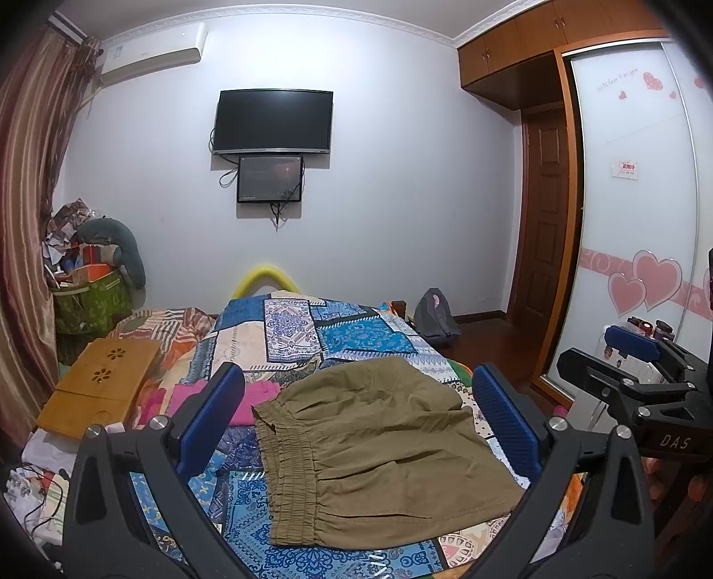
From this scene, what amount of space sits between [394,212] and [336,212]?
40.9cm

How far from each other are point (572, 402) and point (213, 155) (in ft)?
8.20

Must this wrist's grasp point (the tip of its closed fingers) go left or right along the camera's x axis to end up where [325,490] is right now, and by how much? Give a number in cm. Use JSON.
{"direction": "left", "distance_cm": 3.9}

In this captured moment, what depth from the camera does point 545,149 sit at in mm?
1687

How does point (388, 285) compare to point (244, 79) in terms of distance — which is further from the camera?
point (388, 285)

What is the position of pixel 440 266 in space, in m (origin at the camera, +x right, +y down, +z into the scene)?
(0.659, -0.167, 2.081)

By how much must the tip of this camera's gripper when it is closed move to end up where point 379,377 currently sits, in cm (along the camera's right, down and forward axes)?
(4.8, 15.6, 42.6)

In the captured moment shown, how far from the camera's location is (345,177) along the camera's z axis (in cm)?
167.0

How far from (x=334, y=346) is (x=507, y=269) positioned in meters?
2.17

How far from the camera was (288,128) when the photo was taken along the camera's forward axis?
4.609 ft

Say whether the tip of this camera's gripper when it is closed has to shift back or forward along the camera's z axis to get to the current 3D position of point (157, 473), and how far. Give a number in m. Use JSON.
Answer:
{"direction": "back", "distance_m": 0.085}

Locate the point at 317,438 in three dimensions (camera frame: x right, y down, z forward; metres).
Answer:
(-0.061, 0.236, 0.379)

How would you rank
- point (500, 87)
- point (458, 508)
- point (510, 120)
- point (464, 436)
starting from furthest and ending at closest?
point (510, 120) → point (500, 87) → point (464, 436) → point (458, 508)

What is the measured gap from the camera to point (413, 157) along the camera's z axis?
5.758 feet

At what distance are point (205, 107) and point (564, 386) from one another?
270.2 centimetres

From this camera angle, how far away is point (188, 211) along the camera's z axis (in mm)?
1431

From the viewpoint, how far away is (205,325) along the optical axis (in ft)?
3.42

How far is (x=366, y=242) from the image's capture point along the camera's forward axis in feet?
6.05

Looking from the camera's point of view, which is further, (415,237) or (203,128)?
(415,237)

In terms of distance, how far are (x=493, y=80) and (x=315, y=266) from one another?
1945 mm

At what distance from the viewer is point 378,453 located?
1.116 feet

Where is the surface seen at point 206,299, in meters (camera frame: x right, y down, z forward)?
(-0.994, 0.078, 1.620)

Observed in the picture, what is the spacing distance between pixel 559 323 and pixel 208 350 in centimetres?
161.0

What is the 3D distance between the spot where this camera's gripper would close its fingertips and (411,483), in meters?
0.28

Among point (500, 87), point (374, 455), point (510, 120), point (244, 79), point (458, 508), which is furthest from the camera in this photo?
point (510, 120)

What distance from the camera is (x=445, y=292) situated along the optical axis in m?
2.17

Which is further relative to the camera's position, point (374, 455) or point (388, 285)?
point (388, 285)
